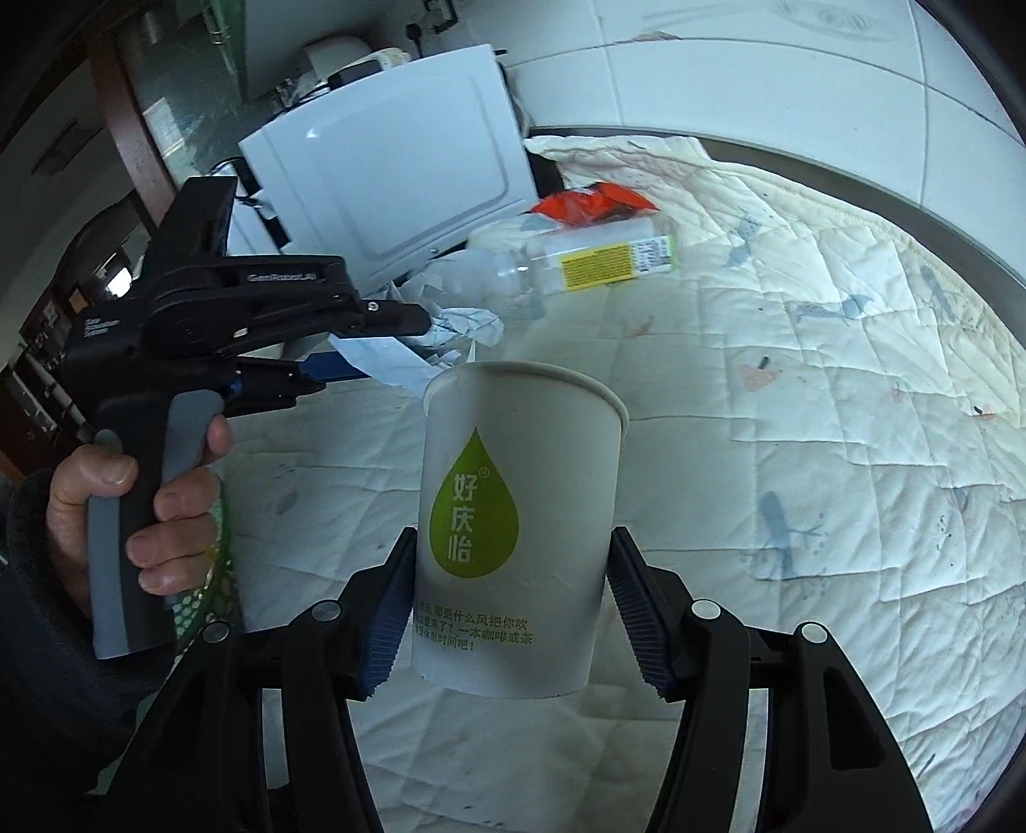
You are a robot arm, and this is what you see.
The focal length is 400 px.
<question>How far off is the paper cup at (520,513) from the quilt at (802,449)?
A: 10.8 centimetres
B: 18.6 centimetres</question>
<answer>B</answer>
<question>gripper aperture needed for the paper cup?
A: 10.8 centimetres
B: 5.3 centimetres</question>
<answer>B</answer>
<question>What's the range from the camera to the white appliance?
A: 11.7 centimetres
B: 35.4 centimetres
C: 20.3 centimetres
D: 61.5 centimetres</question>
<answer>B</answer>
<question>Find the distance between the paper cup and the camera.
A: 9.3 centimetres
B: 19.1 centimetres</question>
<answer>A</answer>
